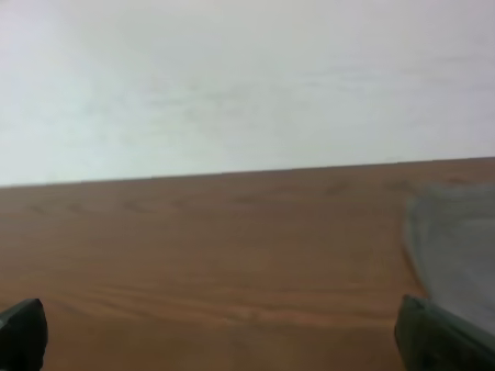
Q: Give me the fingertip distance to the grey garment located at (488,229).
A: approximately 16.4 inches
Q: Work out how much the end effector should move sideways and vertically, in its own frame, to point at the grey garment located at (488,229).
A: right: 11.6 inches and down: 4.8 inches
